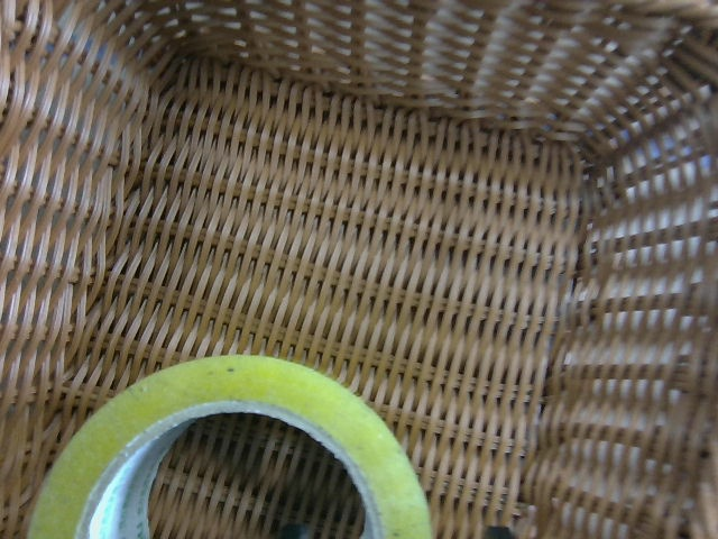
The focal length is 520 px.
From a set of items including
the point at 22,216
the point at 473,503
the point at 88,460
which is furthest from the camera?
the point at 473,503

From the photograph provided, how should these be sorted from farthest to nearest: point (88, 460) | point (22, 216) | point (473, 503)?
point (473, 503)
point (22, 216)
point (88, 460)

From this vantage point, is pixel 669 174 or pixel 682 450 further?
pixel 669 174

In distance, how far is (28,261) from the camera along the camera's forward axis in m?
0.17

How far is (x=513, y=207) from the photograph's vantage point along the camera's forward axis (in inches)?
8.03

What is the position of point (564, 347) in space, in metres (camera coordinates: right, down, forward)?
(0.076, 0.028, 0.194)

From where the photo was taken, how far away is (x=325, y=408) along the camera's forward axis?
0.14 metres

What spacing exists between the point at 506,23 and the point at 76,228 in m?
0.16

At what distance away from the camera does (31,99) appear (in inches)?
6.42

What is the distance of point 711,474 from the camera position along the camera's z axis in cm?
13.7

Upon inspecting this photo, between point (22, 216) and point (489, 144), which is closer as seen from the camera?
point (22, 216)

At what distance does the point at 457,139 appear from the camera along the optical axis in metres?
0.21

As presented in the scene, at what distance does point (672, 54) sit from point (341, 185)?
11.9cm

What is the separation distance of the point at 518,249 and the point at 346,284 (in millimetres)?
68

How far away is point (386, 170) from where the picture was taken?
20.5 cm

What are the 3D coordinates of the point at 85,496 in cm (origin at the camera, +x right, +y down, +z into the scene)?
(-7.4, 6.1, 14.1)

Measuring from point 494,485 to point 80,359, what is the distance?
0.16 metres

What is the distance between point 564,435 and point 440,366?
49 mm

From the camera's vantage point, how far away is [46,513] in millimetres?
140

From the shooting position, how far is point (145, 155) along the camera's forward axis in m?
0.21

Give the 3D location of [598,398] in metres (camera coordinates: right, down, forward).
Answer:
(0.081, 0.042, 0.176)
